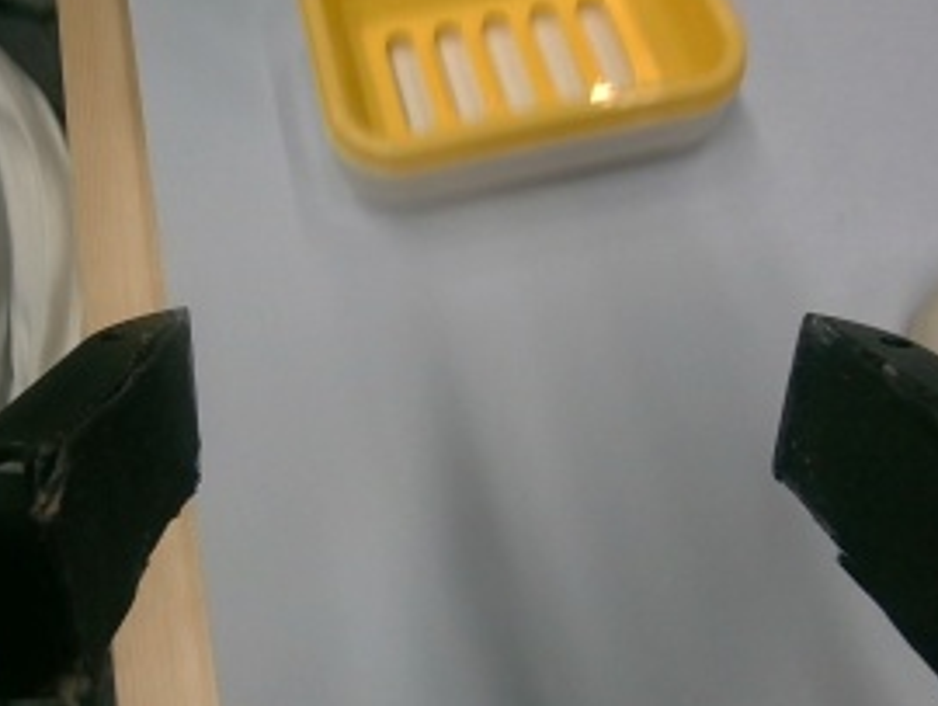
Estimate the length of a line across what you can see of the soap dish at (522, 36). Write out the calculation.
True size ≈ 12.9 cm
Edge pixels: (315, 78), (725, 0)
Size in pixels = √((725 - 315)² + (78 - 0)²) = 417 px
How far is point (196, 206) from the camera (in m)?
0.253
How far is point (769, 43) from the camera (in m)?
0.272
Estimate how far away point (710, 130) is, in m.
0.259
